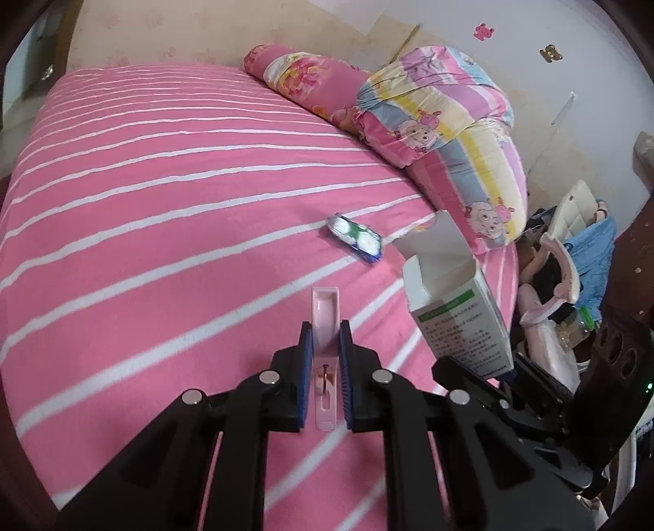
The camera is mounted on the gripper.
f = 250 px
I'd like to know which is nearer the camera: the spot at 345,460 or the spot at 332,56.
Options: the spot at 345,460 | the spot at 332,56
the spot at 345,460
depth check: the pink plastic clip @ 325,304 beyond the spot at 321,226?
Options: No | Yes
No
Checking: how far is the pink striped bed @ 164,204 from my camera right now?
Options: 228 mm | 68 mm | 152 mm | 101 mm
228 mm
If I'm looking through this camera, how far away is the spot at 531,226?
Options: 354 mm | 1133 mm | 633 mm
1133 mm
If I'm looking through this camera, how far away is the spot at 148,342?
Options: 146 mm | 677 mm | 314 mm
146 mm
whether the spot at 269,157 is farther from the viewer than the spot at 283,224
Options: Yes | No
Yes
